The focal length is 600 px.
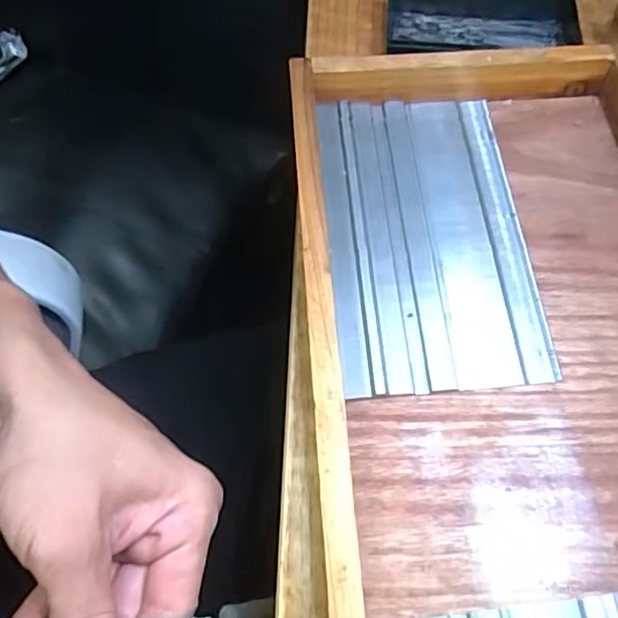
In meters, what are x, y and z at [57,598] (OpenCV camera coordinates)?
(-0.089, 0.104, 0.229)

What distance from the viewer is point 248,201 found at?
807mm

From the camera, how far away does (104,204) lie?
0.79m

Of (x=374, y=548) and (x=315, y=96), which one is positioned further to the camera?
(x=315, y=96)

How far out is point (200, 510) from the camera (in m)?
0.26

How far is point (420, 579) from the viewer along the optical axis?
0.24 m

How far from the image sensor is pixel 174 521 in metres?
0.26

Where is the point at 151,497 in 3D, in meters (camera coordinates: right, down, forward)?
(-0.063, 0.077, 0.255)

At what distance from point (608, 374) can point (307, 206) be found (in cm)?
16.5

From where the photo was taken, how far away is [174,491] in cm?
25.9

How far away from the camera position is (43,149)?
82.7cm

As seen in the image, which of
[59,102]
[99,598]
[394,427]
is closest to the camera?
[99,598]

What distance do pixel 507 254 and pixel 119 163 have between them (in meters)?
0.65

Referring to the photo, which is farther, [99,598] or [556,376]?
[556,376]

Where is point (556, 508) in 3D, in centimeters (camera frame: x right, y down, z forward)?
(10.5, 8.5, 24.4)

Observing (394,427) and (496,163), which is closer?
(394,427)

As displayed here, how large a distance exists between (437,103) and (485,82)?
3.1 centimetres

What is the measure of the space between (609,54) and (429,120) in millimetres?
111

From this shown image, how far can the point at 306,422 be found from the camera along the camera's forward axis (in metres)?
0.27

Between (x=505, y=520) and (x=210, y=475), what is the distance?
12.9 cm

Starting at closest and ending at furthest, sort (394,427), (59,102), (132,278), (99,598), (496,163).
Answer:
1. (99,598)
2. (394,427)
3. (496,163)
4. (132,278)
5. (59,102)

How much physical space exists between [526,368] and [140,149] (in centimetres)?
68.6

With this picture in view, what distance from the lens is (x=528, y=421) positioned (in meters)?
0.26
